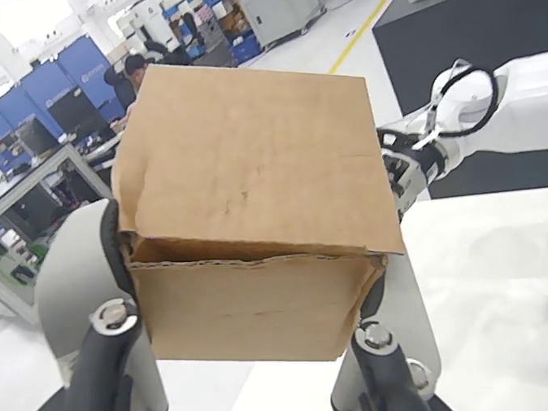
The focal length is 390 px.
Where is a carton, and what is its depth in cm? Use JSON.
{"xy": [258, 213], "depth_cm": 10.4}
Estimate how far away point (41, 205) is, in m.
3.650
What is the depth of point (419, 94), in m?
1.221
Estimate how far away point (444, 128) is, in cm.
44.8
